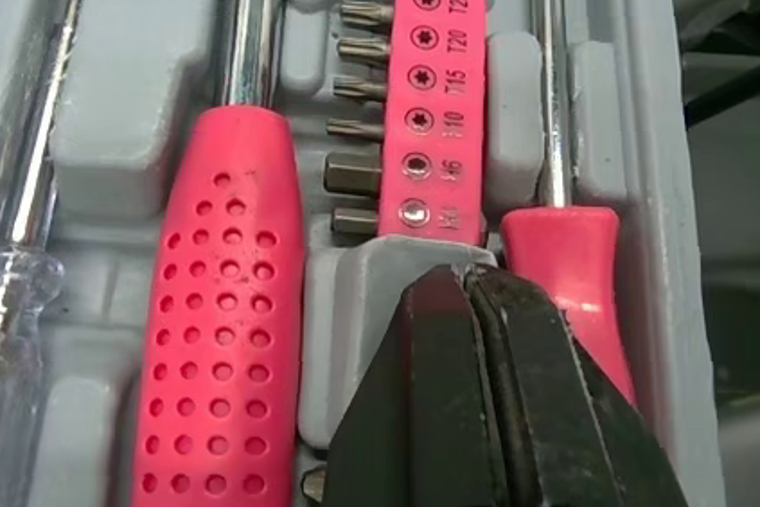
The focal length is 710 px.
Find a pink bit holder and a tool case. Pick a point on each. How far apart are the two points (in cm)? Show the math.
Pink bit holder: pixel (437, 110), depth ~ 11.5 cm
Tool case: pixel (115, 128), depth ~ 10.5 cm
Offset across the image ~ 4.9 cm
Depth offset = 11.5 - 10.5 = 1.0 cm
Straight-line distance = sqrt(offset across the image**2 + depth offset**2) = sqrt(4.9**2 + 1.0**2) = 5.0 cm
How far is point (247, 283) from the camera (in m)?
0.098
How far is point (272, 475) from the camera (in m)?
0.093
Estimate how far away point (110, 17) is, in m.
0.111
